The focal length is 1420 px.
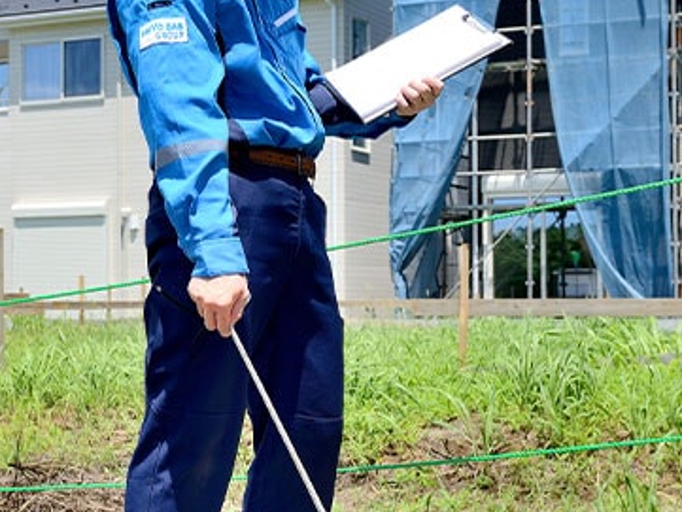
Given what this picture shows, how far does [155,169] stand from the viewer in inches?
124

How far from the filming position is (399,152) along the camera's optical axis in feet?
72.9

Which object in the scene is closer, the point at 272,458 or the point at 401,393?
the point at 272,458

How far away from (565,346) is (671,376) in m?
0.98

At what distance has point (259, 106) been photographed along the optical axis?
133 inches

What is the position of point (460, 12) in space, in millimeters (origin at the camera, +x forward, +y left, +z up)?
(3979, -334, 684)

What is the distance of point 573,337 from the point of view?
26.6 feet

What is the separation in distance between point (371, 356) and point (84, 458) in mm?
2142

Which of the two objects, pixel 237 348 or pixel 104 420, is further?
pixel 104 420

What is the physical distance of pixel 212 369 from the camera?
331 cm

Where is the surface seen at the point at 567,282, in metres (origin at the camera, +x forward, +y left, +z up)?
(22.87, -3.63, -0.42)

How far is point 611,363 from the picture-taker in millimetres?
7300

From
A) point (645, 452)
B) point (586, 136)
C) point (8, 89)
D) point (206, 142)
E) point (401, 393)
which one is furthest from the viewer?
point (8, 89)

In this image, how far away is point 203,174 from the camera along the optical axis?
10.2 feet

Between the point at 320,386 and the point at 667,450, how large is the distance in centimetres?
269

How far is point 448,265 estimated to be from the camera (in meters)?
23.6

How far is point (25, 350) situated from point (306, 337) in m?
7.93

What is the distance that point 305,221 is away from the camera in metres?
3.43

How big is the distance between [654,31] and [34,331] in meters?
10.8

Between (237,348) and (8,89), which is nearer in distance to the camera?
(237,348)

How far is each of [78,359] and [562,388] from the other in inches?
169

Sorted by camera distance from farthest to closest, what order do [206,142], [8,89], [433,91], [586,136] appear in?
[8,89] > [586,136] > [433,91] > [206,142]

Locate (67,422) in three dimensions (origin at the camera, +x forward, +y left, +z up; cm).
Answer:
(867, 167, -101)
